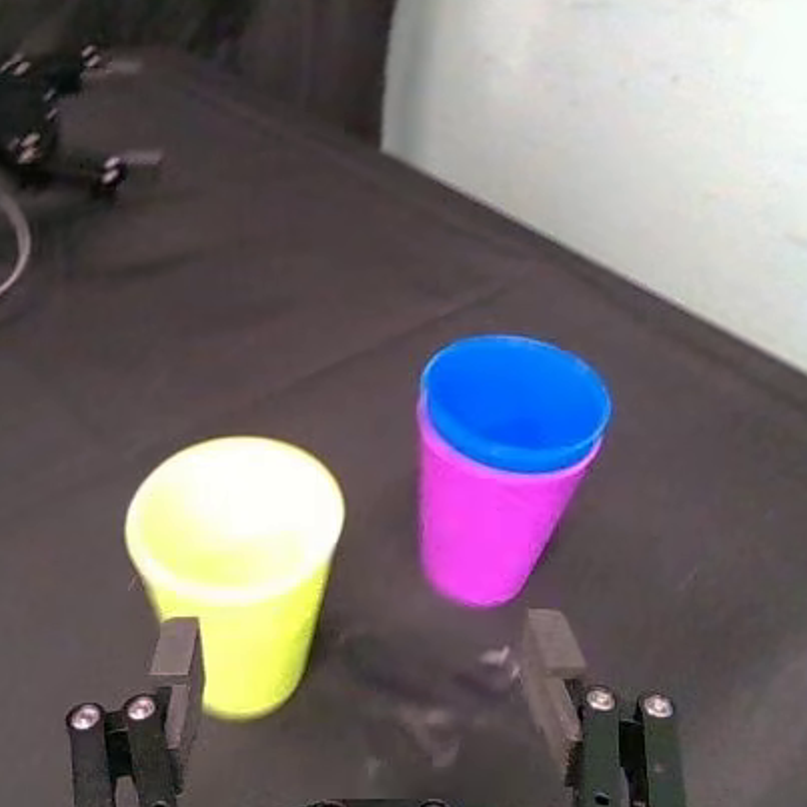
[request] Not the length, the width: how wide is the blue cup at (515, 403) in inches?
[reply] 2.5 inches, roughly.
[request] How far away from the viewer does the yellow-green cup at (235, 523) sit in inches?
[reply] Around 10.4 inches.
